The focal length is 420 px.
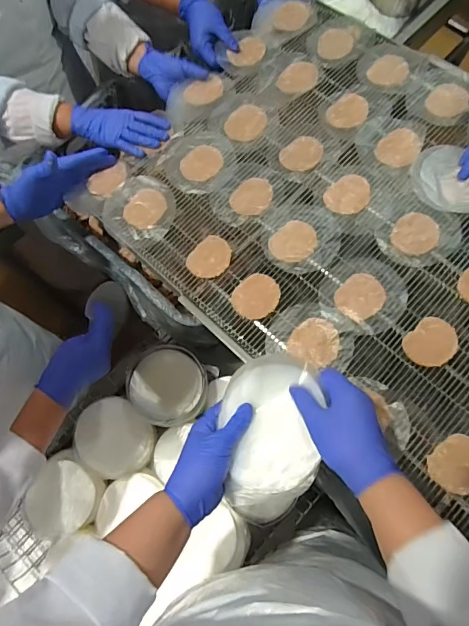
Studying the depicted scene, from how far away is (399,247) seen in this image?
2.081 feet

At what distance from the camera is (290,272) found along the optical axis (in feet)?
2.099

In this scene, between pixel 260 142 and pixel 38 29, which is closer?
pixel 260 142

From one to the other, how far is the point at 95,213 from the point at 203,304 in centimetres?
25.5

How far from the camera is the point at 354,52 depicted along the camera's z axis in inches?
30.23

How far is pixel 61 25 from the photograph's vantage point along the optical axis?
33.24 inches

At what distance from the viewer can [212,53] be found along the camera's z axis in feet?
2.554

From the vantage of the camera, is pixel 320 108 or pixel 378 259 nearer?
pixel 378 259

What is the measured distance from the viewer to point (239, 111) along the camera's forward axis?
75.1cm

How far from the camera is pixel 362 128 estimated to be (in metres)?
0.709

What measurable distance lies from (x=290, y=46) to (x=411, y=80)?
0.230 meters

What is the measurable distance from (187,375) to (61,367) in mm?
253

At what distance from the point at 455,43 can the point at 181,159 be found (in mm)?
1753

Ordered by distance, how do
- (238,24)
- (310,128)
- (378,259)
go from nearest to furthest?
(378,259), (310,128), (238,24)

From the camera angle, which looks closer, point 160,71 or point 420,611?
point 420,611

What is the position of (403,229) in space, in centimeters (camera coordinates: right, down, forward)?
(25.9, -12.7, 64.4)

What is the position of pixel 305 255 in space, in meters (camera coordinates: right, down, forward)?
(0.109, -0.088, 0.647)

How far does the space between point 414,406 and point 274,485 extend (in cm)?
23.8

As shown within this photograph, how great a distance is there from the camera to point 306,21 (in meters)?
0.811

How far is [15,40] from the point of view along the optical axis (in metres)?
0.793

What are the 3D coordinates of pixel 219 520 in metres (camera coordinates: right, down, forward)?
(-0.032, 0.432, 0.875)

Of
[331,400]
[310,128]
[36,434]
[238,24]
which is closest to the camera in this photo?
[331,400]

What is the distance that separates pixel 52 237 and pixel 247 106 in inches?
20.05
